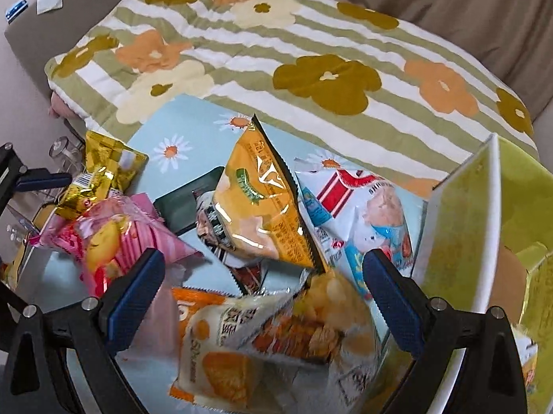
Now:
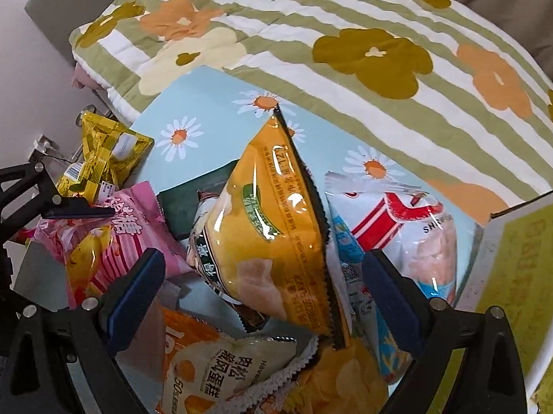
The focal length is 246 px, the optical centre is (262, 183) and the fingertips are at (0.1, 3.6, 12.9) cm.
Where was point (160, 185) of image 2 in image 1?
[156, 194]
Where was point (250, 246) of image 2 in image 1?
[245, 208]
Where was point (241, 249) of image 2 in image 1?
[240, 210]
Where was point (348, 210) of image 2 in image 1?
[311, 182]
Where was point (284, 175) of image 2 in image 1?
[263, 161]
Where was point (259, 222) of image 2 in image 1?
[250, 192]
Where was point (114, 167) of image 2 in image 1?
[119, 177]
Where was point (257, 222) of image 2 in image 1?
[248, 193]
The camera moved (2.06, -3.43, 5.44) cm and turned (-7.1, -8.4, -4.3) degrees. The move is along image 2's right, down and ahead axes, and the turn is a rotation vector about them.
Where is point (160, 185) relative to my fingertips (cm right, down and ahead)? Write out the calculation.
Same point in image 1: (156, 194)
Lens distortion: small
Without the rotation = (156, 194) rotated by (7.1, 8.4, 4.3) degrees = (197, 157)
Parallax in x = 197 - 160 = 37 px
Pixels from centre = 197 - 262 = -65 px
Depth = (focal length * move right - pixels from centre * move ahead) / parallax = (246 * 2.06 - (-65) * 5.44) / 37 = (506.76 - (-353.6)) / 37 = 860.36 / 37 = 23.3 cm
Right of the camera ≈ -10.3 cm
Down from the camera ≈ 0.2 cm
From the fingertips = (right, down, depth) - fingertips = (-10.3, 0.2, 23.3) - (0.1, 3.6, 12.9) = (-10.4, -3.4, 10.4) cm
Is that point where the fingertips would close? no
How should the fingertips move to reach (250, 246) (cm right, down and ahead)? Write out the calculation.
Same point in image 1: (245, 208)
Lens distortion: small
Without the rotation = (245, 208) rotated by (7.1, 8.4, 4.3) degrees = (280, 177)
Parallax in y = 177 - 246 = -69 px
Pixels from centre = 177 - 183 = -6 px
Depth = (focal length * move down - pixels from centre * move ahead) / parallax = (246 * (-3.43) - (-6) * 5.44) / (-69) = (-843.78 - (-32.64)) / (-69) = -811.14 / (-69) = 11.8 cm
Right of the camera = (x - centre x) * depth / focal length = (250 - 262) * 11.8 / 246 = -0.6 cm
Down from the camera = (y - centre y) * depth / focal length = (246 - 183) * 11.8 / 246 = 3.0 cm
From the fingertips = (right, down, depth) - fingertips = (-0.6, 3.0, 11.8) - (0.1, 3.6, 12.9) = (-0.7, -0.6, -1.1) cm
Is that point where the fingertips would close? yes
